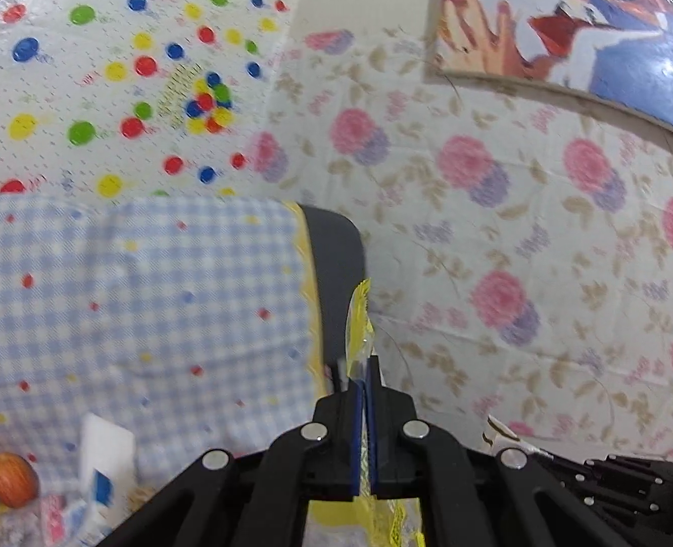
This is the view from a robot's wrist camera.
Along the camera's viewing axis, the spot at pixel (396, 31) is 57 centimetres out.
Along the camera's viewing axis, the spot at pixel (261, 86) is 70 centimetres out.
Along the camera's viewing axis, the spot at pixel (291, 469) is 6 centimetres out.
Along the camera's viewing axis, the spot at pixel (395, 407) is 9 centimetres out.
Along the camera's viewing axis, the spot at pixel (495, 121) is 50 centimetres out.
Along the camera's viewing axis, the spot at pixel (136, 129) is 45 centimetres out.
